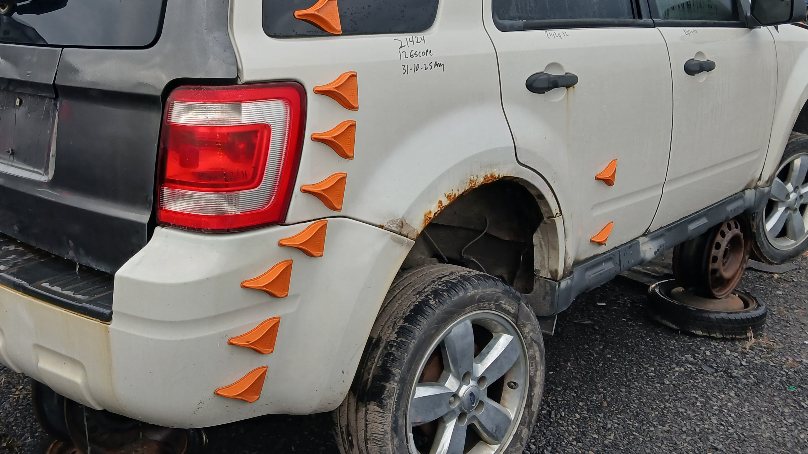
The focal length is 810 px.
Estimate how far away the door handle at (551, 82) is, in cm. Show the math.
Edges: (525, 82), (577, 82)
Physical span ~ 13.6 cm
Apparent span = 577 - 525 = 52 px
Depth = focal length * physical span / apparent span = 810 * 13.6 / 52 = 211.8 cm
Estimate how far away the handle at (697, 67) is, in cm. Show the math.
Edges: (683, 68), (715, 62)
Physical span ~ 10.4 cm
Apparent span = sqrt((715 - 683)**2 + (68 - 62)**2) = 33 px
Depth = focal length * physical span / apparent span = 810 * 10.4 / 33 = 255.3 cm
